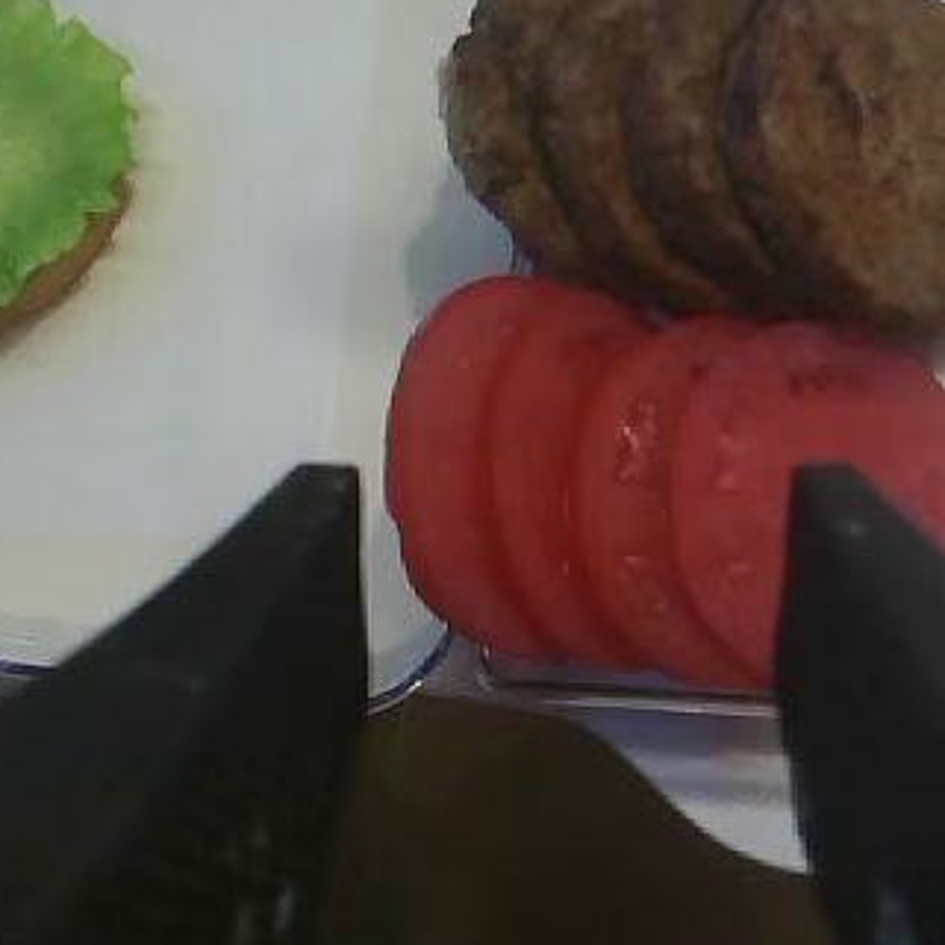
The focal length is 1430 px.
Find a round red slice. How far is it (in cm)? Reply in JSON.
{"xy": [622, 451], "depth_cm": 30.9}
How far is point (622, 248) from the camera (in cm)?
32.3
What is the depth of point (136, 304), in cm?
40.9
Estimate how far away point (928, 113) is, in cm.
34.4
